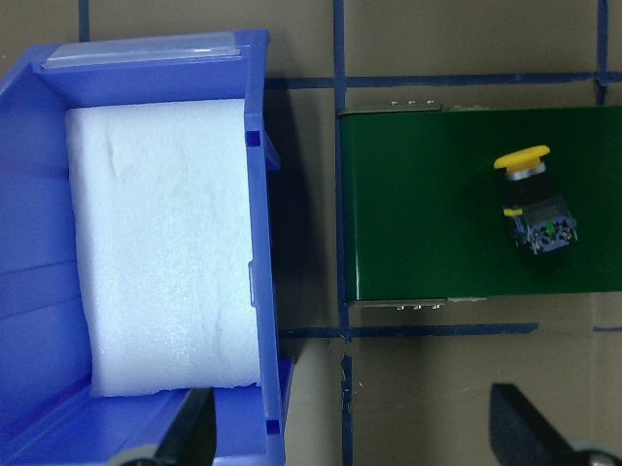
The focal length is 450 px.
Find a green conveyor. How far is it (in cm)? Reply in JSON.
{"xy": [426, 228], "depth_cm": 35.3}
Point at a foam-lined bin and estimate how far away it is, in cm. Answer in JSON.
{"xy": [52, 422], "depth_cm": 35.0}
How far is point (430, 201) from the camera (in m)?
0.35
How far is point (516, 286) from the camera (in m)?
0.35
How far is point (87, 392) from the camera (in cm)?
39.9
